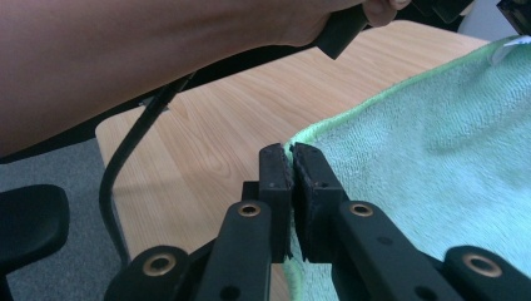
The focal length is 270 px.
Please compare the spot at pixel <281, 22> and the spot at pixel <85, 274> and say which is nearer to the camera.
The spot at pixel <281, 22>.
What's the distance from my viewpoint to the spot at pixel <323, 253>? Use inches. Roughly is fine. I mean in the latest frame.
3 inches.
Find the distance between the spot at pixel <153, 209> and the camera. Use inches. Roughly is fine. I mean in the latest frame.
9 inches.
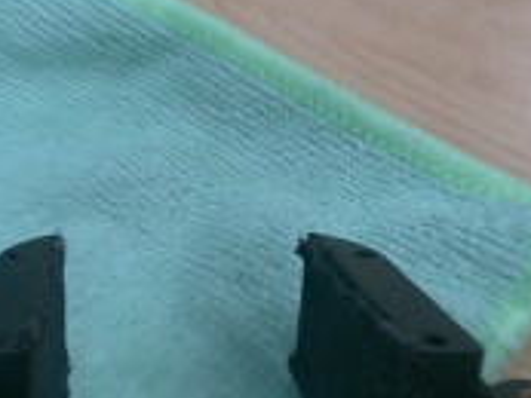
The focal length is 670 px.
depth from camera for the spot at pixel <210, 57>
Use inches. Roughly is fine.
6 inches.
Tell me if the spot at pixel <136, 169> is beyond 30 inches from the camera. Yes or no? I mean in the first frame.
No.
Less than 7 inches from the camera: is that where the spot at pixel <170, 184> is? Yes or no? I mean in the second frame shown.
Yes.
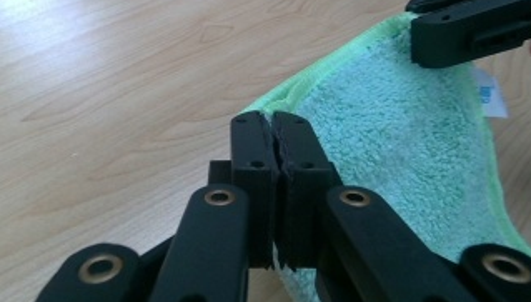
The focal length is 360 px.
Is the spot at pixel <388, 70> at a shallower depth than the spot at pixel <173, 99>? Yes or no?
Yes.
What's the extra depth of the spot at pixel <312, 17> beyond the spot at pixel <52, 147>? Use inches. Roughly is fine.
4 inches.
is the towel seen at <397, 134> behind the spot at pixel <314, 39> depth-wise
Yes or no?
No.
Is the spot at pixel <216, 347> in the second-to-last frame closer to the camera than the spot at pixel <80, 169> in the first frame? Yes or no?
Yes.
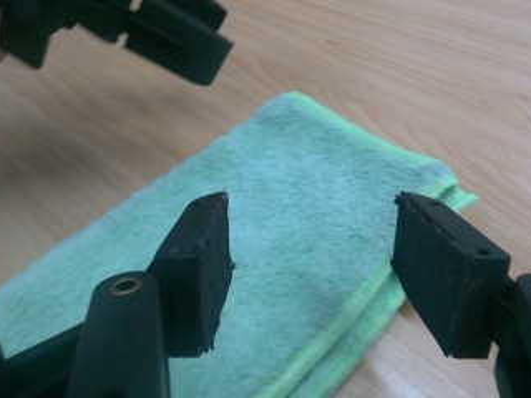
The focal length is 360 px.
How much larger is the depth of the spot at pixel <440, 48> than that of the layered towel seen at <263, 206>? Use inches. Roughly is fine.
3 inches.
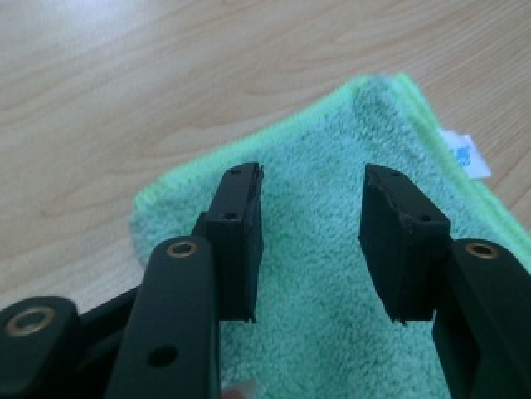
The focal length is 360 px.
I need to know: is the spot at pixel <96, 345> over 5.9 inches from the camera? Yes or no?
No.
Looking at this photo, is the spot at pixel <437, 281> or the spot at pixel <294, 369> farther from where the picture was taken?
The spot at pixel <294, 369>.
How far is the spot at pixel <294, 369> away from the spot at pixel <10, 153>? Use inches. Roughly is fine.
5 inches.
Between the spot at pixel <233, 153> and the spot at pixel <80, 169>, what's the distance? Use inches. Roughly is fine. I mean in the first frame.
48 inches.
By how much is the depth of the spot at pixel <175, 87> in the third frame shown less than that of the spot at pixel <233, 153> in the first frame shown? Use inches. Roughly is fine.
2 inches.
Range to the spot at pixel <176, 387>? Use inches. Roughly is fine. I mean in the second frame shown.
4 inches.
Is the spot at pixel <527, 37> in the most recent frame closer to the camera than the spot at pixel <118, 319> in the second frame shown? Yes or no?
No.
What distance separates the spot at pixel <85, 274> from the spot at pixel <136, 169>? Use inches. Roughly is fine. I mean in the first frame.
32 inches.
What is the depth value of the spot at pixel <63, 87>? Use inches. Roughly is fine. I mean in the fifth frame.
6 inches.
